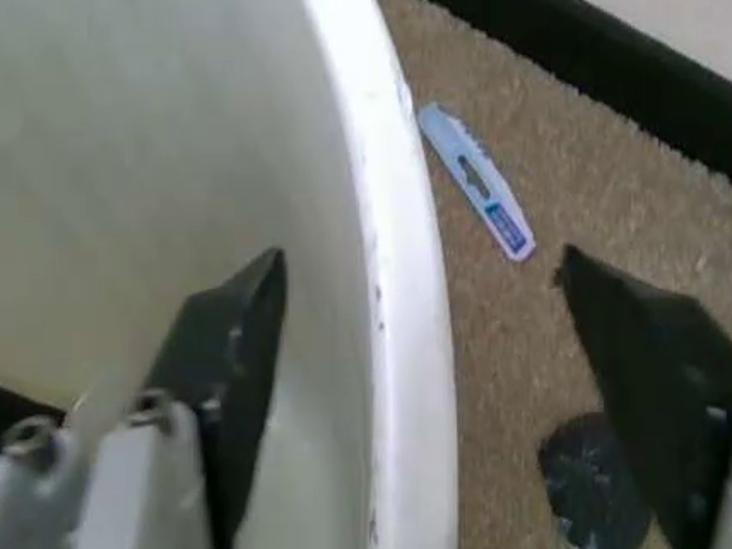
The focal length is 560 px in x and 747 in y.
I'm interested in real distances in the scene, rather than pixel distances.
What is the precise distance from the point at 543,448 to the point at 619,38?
19.8 cm

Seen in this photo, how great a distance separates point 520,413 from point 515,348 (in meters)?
0.030

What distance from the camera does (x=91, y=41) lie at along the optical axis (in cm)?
15.8

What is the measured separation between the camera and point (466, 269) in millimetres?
359

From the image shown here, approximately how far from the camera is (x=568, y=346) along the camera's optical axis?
341 millimetres

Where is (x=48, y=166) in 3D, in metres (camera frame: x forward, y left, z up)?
(0.186, 0.107, 0.027)

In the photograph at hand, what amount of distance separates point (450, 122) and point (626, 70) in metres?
0.116

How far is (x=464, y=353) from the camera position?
344 mm

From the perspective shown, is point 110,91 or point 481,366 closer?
point 110,91

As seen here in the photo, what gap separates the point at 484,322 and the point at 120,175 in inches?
9.07

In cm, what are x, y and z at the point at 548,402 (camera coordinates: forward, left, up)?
(33.1, -10.9, -5.8)

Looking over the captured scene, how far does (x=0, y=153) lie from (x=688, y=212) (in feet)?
1.229

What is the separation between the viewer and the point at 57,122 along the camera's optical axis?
0.580 ft

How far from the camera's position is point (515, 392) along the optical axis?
1.097 feet

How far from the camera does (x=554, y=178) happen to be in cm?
37.2

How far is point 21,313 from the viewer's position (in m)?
0.216

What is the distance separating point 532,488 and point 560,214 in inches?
5.28

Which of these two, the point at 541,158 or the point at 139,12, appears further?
the point at 541,158

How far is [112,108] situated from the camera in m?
0.171

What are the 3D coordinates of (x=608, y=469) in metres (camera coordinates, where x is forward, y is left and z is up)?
(0.314, -0.138, -0.083)

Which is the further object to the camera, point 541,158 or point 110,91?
point 541,158
